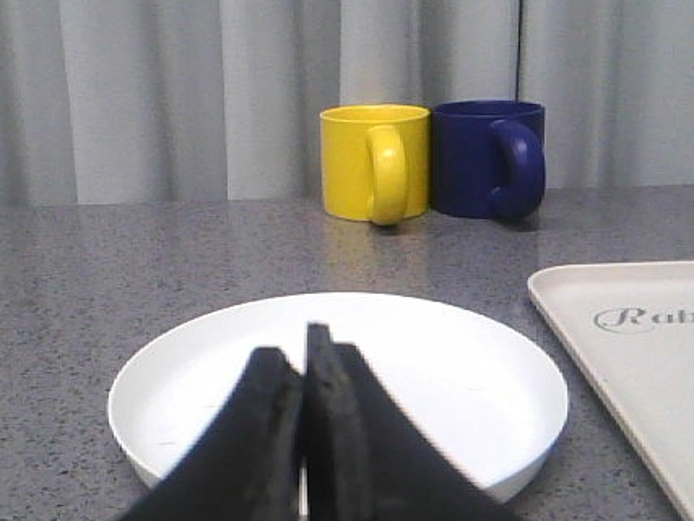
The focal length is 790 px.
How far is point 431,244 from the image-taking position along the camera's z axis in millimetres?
576

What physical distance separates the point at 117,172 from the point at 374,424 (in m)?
0.66

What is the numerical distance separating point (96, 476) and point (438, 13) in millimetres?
510

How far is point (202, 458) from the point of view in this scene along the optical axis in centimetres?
8.6

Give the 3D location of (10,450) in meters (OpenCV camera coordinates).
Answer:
(-0.138, 0.078, 0.327)

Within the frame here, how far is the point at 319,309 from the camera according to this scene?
1.397ft

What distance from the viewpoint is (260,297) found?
1.593 ft

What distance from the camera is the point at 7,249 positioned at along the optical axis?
59.0 centimetres

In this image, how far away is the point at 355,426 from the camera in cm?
9.4

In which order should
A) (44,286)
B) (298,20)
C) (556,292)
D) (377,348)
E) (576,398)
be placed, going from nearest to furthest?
(576,398), (377,348), (556,292), (44,286), (298,20)

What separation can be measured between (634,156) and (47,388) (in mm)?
545

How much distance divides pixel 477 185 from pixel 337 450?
0.55m

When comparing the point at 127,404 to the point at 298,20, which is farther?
the point at 298,20

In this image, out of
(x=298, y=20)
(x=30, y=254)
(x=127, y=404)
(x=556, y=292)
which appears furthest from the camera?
(x=298, y=20)

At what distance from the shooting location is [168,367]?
0.37m

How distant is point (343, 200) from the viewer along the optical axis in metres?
0.64

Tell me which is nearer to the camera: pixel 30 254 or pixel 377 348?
pixel 377 348

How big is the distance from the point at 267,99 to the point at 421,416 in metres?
0.42

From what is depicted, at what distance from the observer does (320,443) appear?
104mm

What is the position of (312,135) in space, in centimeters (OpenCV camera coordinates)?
(-3.1, -11.5, 72.5)

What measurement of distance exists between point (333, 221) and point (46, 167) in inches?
11.63

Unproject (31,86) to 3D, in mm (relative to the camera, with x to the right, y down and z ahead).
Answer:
(-289, -159, 712)
